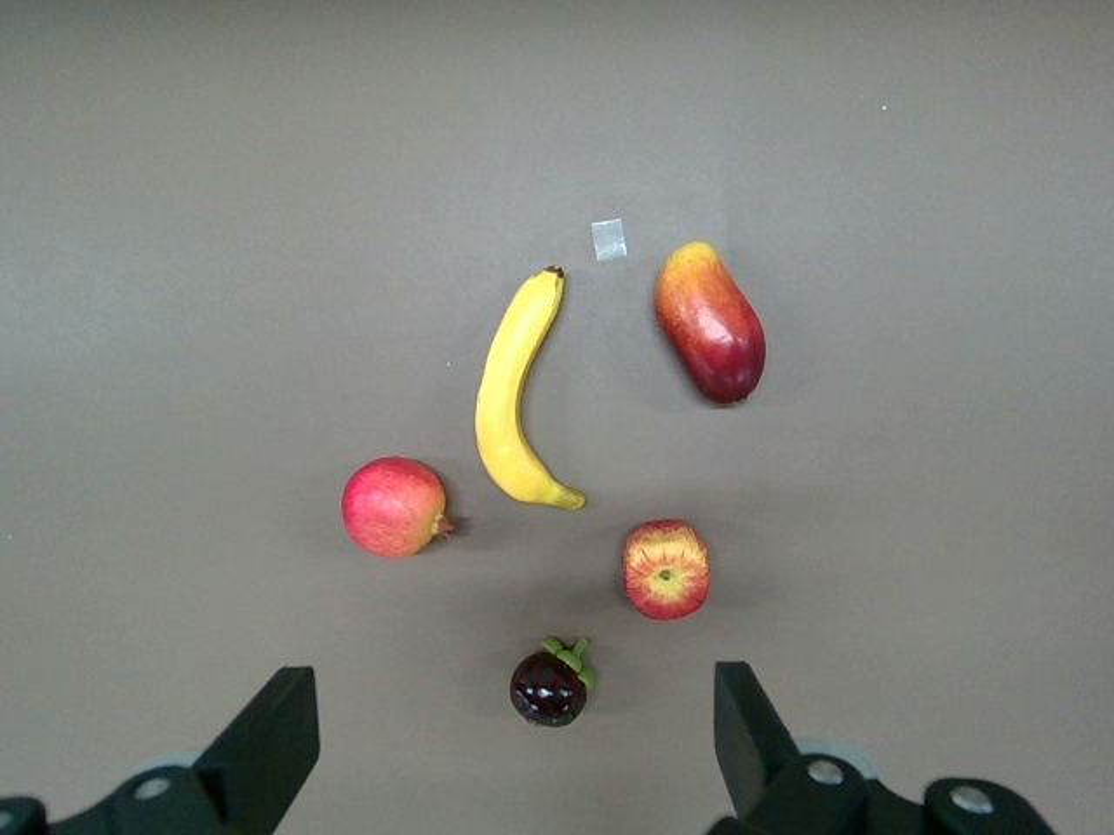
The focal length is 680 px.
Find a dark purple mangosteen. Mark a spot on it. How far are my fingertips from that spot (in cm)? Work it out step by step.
Where the fingertips would meet: pixel (520, 679), depth ≈ 16.4 cm
Dark purple mangosteen: pixel (552, 688), depth ≈ 51.3 cm
Ahead = object depth - fingertip depth = 51.3 - 16.4 = 34.9 cm
Right of the fingertips ≈ 0.3 cm
Down from the fingertips ≈ 13.8 cm
Straight-line distance = √(ahead² + right² + down²) = √(34.9² + 0.3² + 13.8²) = 37.5 cm
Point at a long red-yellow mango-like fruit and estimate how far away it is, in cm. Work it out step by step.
Location: (707, 322)
Edges: (670, 257), (750, 391)
Span in pixels = √((750 - 670)² + (391 - 257)²) = 156 px
Physical span ≈ 11.4 cm
Depth = focal length · physical span / span in pixels = 680 · 11.4 / 156 = 49.7 cm
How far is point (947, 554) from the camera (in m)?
0.532
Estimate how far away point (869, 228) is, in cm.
51.3
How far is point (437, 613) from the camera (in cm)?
57.0
